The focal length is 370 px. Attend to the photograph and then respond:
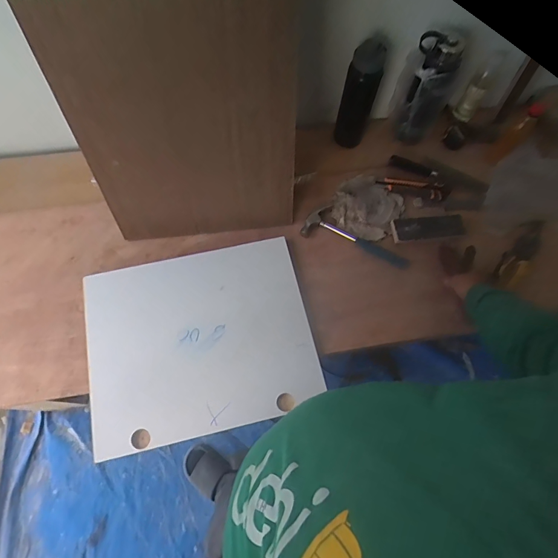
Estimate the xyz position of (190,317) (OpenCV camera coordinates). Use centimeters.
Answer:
(-18.8, 8.2, 78.4)

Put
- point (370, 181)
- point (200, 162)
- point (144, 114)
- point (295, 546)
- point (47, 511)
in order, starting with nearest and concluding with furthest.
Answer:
point (295, 546) → point (144, 114) → point (200, 162) → point (370, 181) → point (47, 511)

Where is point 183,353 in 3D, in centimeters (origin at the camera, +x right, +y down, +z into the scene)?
(-19.9, 15.7, 76.7)

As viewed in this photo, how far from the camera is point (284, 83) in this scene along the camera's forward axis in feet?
2.008

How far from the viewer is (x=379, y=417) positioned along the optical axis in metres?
0.298

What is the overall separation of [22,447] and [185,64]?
1381 millimetres

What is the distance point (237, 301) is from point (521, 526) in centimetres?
68.6

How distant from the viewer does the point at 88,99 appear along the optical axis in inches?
24.36

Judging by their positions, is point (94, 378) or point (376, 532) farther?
point (94, 378)

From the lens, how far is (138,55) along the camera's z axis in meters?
0.589

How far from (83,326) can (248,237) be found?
0.416 metres

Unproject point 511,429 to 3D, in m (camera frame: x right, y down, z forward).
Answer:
(0.137, 0.088, 0.215)

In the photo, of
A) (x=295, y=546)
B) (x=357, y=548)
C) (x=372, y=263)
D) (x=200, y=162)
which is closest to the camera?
(x=357, y=548)

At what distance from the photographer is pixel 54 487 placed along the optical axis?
49.10 inches

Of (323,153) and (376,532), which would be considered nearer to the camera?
(376,532)

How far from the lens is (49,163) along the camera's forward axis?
958mm

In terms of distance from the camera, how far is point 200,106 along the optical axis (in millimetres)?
660

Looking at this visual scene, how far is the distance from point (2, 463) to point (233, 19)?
59.43 inches

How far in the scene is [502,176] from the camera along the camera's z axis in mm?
952

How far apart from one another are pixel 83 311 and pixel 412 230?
77.3 cm

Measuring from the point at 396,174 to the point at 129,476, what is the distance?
51.12 inches

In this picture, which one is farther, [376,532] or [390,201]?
[390,201]

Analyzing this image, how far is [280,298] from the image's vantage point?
2.678 feet
